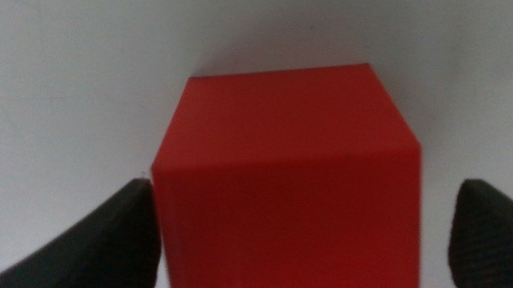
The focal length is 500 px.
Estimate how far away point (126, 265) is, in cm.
9.9
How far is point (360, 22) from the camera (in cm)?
12.9
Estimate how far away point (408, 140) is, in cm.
9.8
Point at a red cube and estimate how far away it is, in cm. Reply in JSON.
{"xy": [286, 165], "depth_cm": 9.0}
